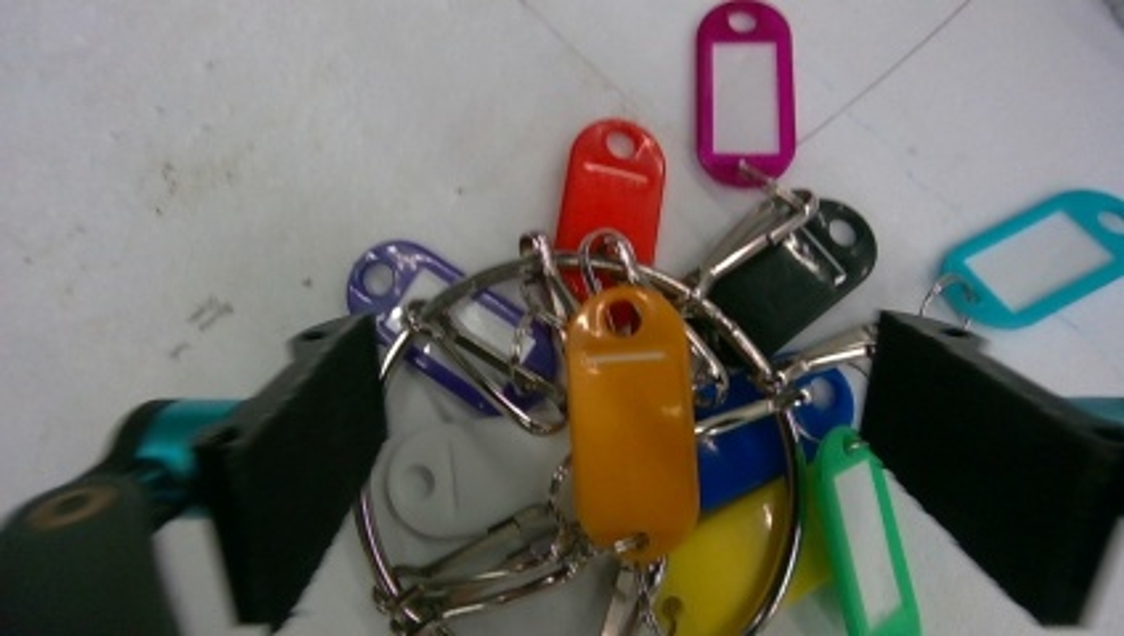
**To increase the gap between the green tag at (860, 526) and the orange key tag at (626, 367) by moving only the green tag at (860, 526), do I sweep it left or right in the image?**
right

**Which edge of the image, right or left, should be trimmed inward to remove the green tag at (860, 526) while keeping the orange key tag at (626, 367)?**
right

